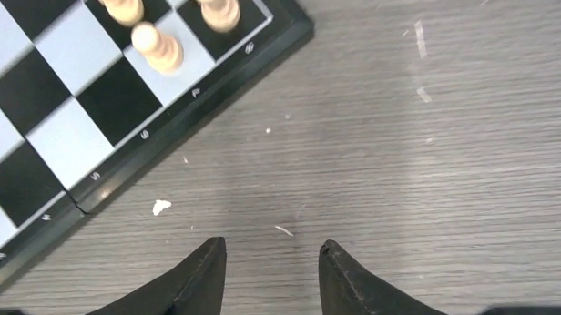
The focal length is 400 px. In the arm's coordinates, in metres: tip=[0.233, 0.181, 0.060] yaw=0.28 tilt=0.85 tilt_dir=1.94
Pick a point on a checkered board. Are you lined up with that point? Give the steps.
Checkered board: at (39, 114)
Going straight down, the gripper lands at: (281, 233)
Offset right in the image ≈ -0.115 m
Offset up in the image ≈ 0.058 m
Image right, in the arm's axes = (cos(yaw), sin(yaw)) = (cos(0.28), sin(0.28)) = (0.961, 0.276)
Image up, in the arm's axes = (-sin(yaw), cos(yaw)) = (-0.276, 0.961)
Move = offset right × image right + offset up × image up = -0.115 × (0.961, 0.276) + 0.058 × (-0.276, 0.961) = (-0.127, 0.024) m
New position = tip + move = (0.233, 0.181) + (-0.127, 0.024) = (0.106, 0.205) m
Length of the move = √((-0.127)² + 0.024²) = 0.129 m
Lined up (within 0.02 m)? 0.129 ≥ 0.02, so no
